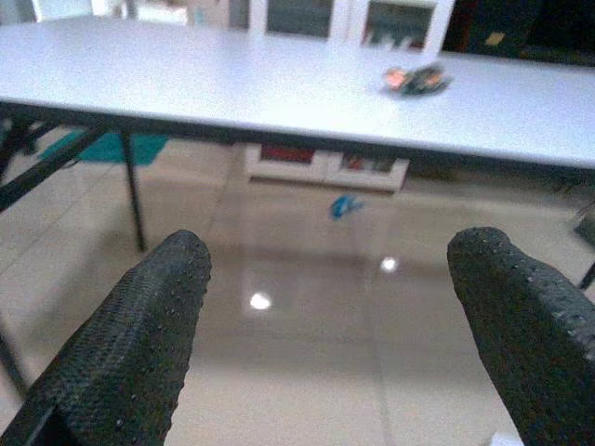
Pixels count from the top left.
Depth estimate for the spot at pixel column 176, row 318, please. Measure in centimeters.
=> Approx. 7.6 cm.
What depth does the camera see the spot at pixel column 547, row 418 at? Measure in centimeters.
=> Approx. 6.5 cm.
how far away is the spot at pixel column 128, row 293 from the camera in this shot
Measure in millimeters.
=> Approx. 71 mm.
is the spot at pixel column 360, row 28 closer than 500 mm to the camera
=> No.
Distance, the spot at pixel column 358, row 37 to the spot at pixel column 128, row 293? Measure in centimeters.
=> Approx. 139.0 cm.
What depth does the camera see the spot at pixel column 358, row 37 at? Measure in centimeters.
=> Approx. 128.0 cm.
